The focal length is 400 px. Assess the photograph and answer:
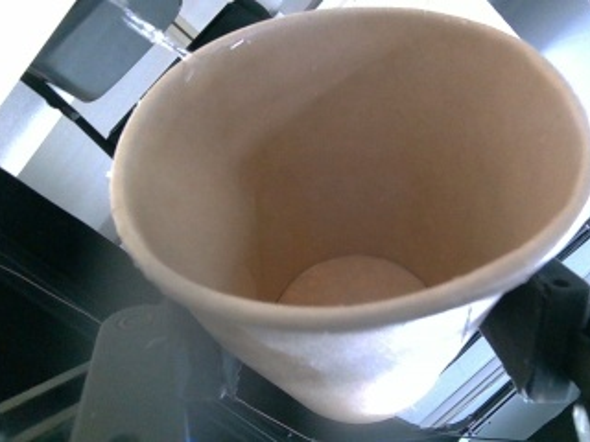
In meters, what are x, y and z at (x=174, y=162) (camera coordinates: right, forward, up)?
(-0.023, 0.079, 0.011)

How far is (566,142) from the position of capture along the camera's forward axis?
2.33 inches

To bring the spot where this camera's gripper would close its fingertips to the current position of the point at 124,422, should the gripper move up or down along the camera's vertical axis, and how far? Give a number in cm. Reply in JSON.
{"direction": "down", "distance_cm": 1.9}

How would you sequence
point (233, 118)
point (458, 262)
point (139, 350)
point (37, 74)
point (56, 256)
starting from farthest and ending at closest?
point (56, 256) > point (37, 74) > point (458, 262) > point (233, 118) > point (139, 350)

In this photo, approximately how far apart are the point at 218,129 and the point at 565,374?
3.35 inches

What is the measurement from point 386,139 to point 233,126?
0.042 meters

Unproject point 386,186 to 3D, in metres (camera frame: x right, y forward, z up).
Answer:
(0.029, 0.125, 0.011)

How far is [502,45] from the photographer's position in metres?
0.072

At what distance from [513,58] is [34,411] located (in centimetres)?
10.0

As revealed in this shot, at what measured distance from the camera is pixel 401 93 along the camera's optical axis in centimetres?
9.3

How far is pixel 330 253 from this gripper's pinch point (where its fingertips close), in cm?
4.7

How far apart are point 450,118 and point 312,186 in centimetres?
5.1

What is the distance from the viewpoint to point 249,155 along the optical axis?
0.101m

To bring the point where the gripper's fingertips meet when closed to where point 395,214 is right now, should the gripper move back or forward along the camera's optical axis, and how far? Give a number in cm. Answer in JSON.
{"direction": "forward", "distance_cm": 2.1}

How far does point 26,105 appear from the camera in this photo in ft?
5.335

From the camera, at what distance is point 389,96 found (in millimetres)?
94

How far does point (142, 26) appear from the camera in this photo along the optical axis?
1053 mm

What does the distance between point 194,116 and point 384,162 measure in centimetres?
5.8

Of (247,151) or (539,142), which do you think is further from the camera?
(247,151)

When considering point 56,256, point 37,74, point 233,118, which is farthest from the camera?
point 56,256

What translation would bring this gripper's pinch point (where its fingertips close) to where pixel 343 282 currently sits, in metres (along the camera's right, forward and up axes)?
(0.001, 0.037, -0.017)

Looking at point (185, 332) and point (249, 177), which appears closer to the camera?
point (185, 332)

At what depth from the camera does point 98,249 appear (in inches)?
55.20

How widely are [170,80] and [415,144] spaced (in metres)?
0.061

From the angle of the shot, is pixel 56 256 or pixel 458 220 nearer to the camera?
pixel 458 220

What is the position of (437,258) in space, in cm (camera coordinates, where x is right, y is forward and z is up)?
(4.6, 12.7, -1.2)

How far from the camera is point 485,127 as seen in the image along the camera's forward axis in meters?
0.081
